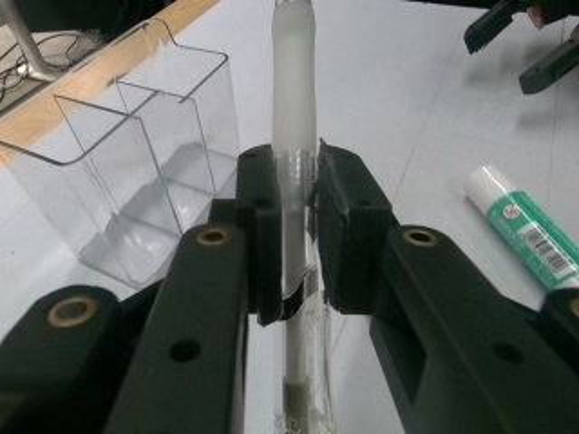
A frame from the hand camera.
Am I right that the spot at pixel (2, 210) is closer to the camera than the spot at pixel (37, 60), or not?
yep

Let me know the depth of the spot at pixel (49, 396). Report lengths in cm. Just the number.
4.6

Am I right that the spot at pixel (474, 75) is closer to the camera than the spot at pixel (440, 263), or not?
nope

